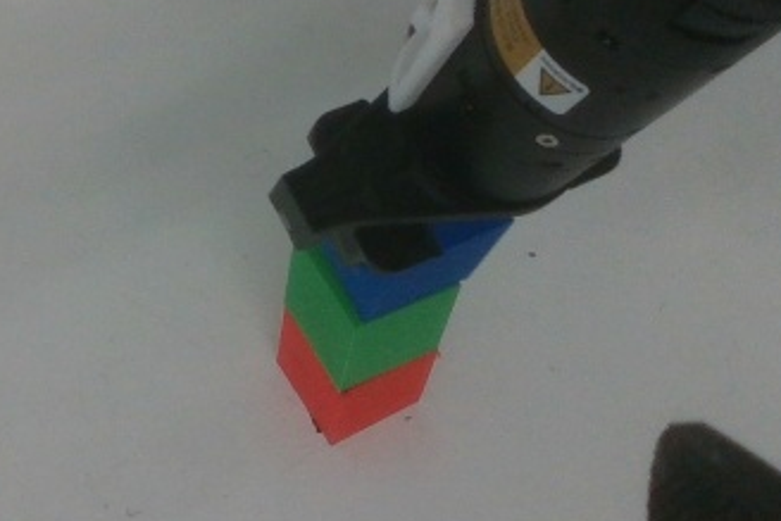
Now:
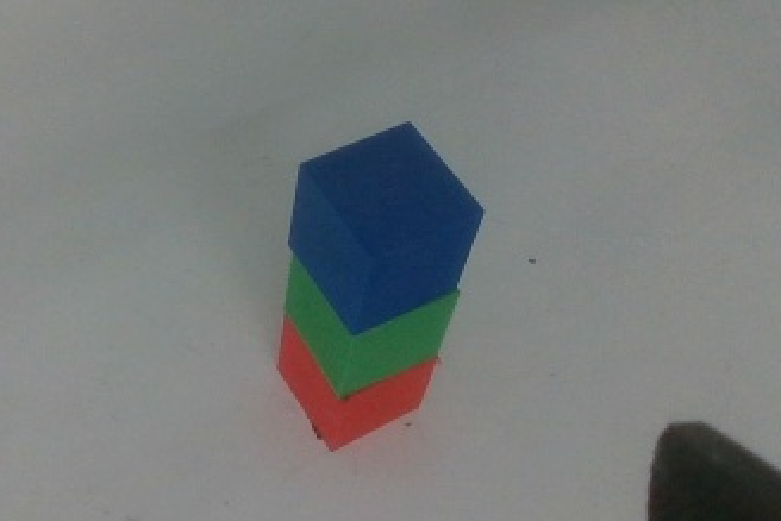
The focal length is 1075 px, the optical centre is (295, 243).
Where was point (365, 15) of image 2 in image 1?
[366, 9]
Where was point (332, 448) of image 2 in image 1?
[332, 442]
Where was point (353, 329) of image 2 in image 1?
[354, 322]
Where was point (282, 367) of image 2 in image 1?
[282, 360]
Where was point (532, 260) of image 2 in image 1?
[533, 254]
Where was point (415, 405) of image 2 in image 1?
[415, 399]
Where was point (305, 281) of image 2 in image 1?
[306, 275]
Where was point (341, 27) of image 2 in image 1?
[342, 21]
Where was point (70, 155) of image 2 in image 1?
[70, 150]
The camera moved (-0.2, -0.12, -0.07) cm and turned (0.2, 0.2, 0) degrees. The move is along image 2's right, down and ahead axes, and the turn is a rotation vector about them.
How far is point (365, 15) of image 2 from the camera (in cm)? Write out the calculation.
In image 1: (366, 9)
Lens distortion: small
With the camera's turn undone = (366, 9) rotated by (-0.2, -0.2, 0) degrees = (362, 13)
Disparity in x = 362 − 365 = -3 px, too small to triangulate
Depth by eye ≈ 66.0 cm
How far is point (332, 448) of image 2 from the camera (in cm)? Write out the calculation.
In image 1: (332, 442)
Lens distortion: small
With the camera's turn undone = (332, 442) rotated by (-0.2, -0.2, 0) degrees = (328, 446)
Disparity in x = 328 − 332 = -4 px, too small to triangulate
Depth by eye ≈ 48.6 cm
